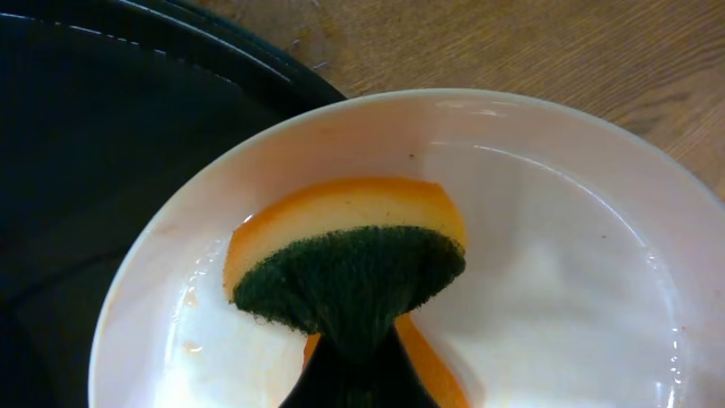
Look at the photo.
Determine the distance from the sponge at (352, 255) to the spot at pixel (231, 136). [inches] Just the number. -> 3.7
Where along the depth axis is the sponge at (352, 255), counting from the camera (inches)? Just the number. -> 3.1
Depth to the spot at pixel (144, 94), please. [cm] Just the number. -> 13.9
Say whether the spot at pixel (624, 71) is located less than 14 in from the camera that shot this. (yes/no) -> yes
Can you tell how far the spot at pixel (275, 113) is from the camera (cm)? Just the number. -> 15.3
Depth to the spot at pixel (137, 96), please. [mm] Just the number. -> 138
